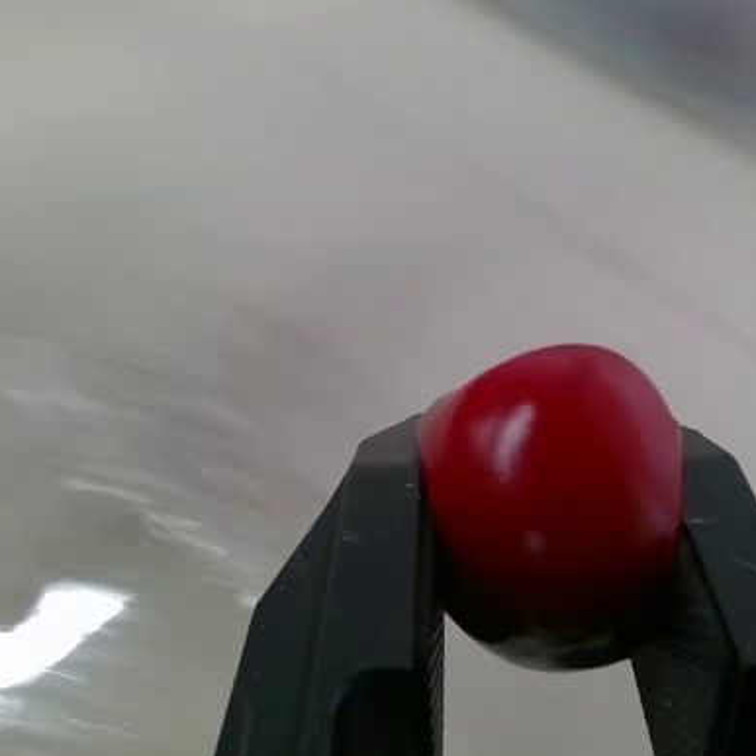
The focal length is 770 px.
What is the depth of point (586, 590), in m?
0.067
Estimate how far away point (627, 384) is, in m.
0.071
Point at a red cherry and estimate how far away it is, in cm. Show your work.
Position in the image: (555, 453)
Opposite edges: (438, 525), (680, 490)
Size in the image = sqrt((680 - 438)^2 + (525 - 490)^2) = 245 px
True size: about 2.2 cm
Depth = focal length * true size / size in the image = 770 * 2.2 / 245 = 6.9 cm
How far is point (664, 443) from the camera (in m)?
0.071
